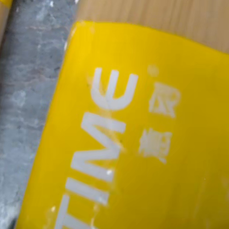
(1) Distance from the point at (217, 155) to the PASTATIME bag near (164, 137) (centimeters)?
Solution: Approximately 1.8 cm.
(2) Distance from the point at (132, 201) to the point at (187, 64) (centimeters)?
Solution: Approximately 4.3 cm.
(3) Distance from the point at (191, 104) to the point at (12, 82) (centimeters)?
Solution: Approximately 7.6 cm.
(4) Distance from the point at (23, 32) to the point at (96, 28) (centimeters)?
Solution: Approximately 4.3 cm.
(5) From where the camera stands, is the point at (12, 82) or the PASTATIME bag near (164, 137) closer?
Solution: The PASTATIME bag near (164, 137).
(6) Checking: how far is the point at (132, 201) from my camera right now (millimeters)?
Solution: Approximately 72 mm.
